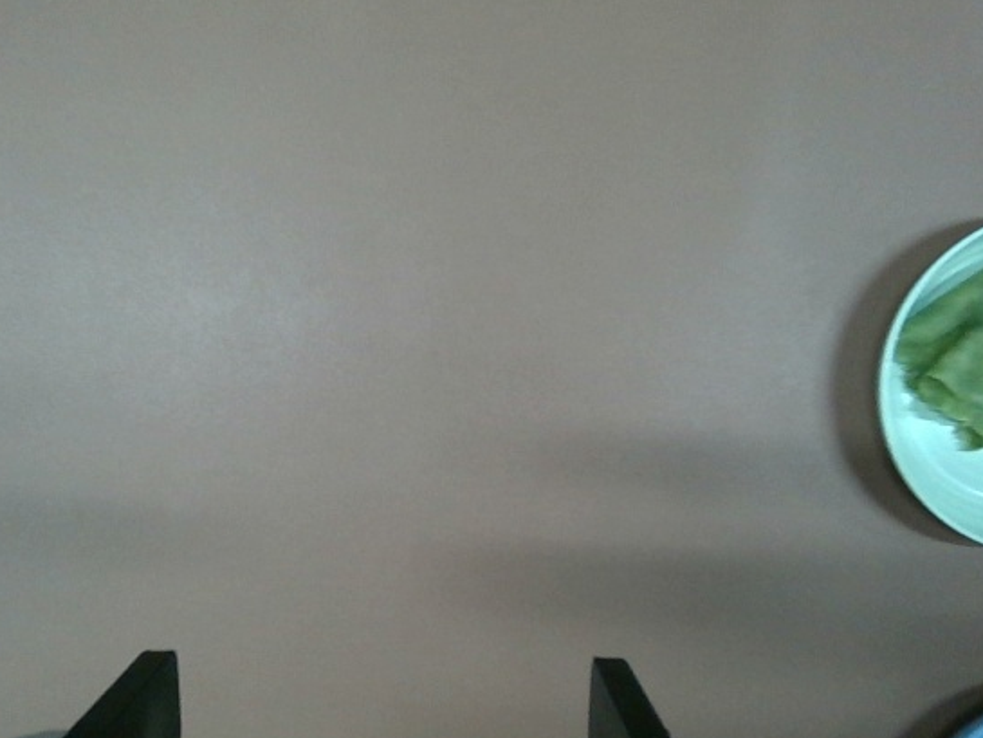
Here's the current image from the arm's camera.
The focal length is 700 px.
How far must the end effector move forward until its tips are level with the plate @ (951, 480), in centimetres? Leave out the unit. 25.7
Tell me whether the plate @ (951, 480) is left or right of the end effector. right
